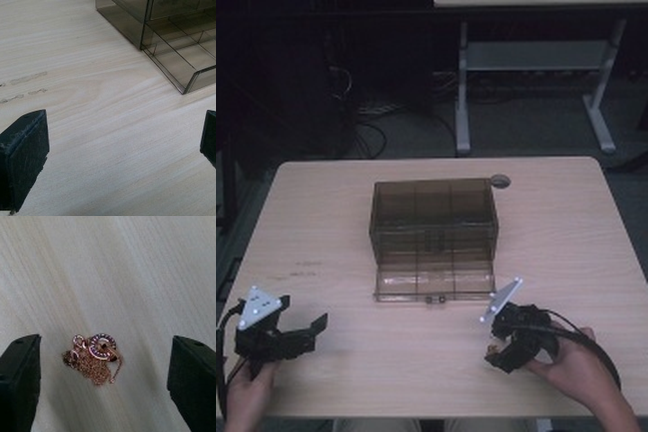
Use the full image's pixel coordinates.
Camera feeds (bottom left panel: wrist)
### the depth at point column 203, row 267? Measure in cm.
13.2 cm

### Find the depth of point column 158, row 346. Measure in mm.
126 mm

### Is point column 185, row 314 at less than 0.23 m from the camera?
Yes

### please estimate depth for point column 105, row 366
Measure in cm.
12.1 cm

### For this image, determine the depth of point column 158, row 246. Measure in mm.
132 mm

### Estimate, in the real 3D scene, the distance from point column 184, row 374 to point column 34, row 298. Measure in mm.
74 mm

